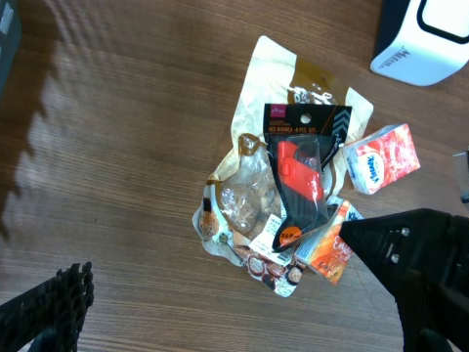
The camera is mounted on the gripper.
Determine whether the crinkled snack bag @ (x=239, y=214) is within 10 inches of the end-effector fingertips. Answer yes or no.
yes
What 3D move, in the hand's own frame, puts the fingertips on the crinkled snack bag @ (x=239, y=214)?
0.1 inches left, 3.4 inches down, 6.8 inches forward
